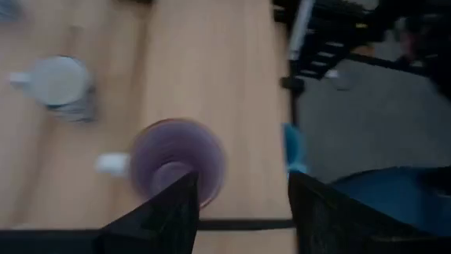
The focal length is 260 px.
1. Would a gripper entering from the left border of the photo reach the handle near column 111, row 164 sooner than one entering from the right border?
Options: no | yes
yes
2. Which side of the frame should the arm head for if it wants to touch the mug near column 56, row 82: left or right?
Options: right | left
left
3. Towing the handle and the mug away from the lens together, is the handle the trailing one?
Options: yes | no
yes
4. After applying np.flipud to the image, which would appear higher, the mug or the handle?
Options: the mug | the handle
the handle
